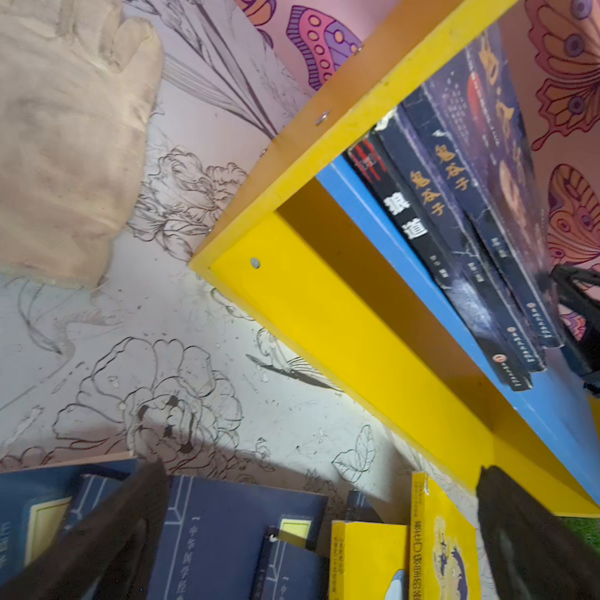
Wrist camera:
Project the fingertip-to-yellow book at (444, 553) vector onto the approach axis: how long is it, in cm? roughly 11.1 centimeters
how far do the fingers have to go forward to get to the dark book at (390, 188)
Give it in cm. roughly 12.0 centimeters
How far forward must the end effector still travel before its fingertips draw even with the beige glove at (7, 92), in cm? roughly 16.9 centimeters
In the gripper frame, how far must I translate up or down so I'm aligned with the yellow book at (444, 553), in cm? 24.5 centimeters down
What's the horizontal offset of the yellow book at (444, 553) from the tool tip in this view, in cm? 11.4 centimeters to the right
Is the cover at (450, 121) less than 40 centimeters away from the gripper tips or not? Answer yes or no. yes
Do I correct left or right to get aligned with the dark book at (390, 188)? right
Aligning with the beige glove at (7, 92). Lateral correction? Vertical correction, in cm? 18.3 centimeters to the left / 9.8 centimeters up
